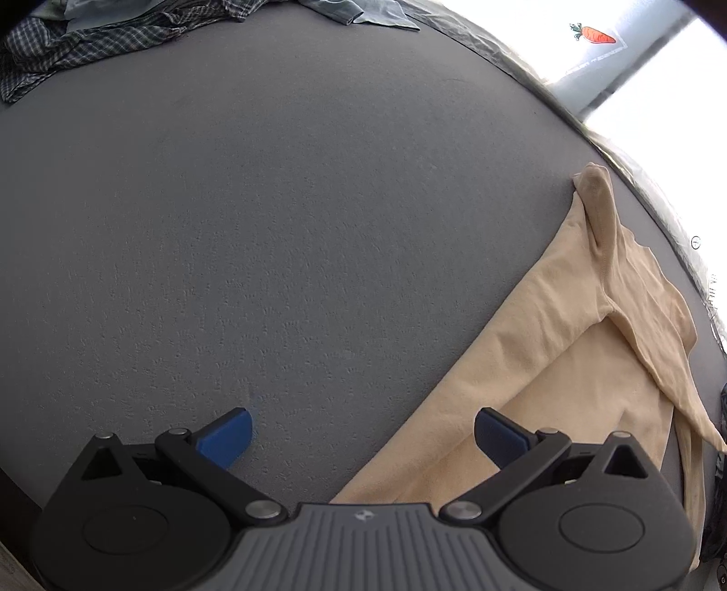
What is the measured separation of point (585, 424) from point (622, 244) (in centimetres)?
26.0

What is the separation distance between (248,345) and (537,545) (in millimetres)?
159

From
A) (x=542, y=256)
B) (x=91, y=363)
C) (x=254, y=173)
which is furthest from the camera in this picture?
(x=542, y=256)

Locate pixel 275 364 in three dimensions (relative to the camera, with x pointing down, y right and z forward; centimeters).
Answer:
(1.7, -4.6, 17.4)

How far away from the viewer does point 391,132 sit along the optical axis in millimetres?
254

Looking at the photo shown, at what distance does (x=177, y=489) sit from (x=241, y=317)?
0.124 metres

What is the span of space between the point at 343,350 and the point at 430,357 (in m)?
0.054

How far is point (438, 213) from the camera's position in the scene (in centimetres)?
24.0

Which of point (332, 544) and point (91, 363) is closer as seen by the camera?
point (332, 544)

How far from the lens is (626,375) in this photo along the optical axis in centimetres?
25.4

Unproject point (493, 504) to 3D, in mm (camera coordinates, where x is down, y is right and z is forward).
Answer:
(37, 28, 62)

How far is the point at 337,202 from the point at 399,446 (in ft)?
0.518

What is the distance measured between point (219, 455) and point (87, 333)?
0.380ft

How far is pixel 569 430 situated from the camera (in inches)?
8.19

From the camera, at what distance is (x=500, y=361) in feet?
0.678

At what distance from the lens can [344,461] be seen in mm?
170

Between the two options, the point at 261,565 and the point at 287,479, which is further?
the point at 287,479

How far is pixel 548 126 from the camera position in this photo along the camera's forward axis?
373mm

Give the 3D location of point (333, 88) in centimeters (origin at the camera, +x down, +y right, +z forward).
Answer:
(-22.4, -2.7, 25.3)

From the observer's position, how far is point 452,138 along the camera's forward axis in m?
0.279

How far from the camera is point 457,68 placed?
0.344 meters

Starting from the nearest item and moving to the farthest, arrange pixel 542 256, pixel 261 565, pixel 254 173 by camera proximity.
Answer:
1. pixel 261 565
2. pixel 254 173
3. pixel 542 256

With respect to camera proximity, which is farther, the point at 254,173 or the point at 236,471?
the point at 254,173
